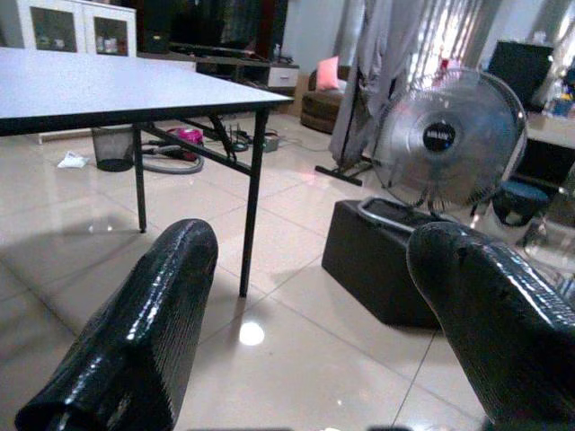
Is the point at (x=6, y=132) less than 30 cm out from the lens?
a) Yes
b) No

b

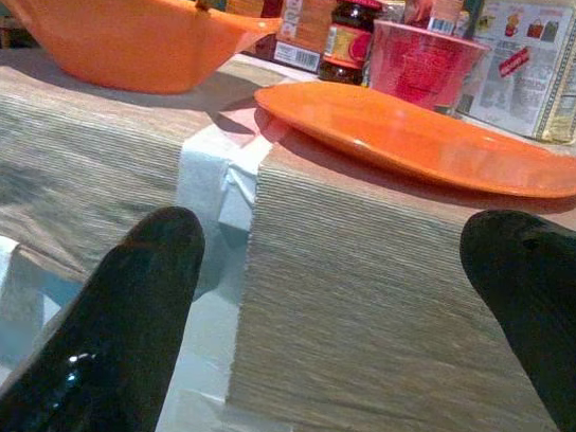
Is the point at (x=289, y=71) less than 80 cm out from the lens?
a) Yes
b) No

a

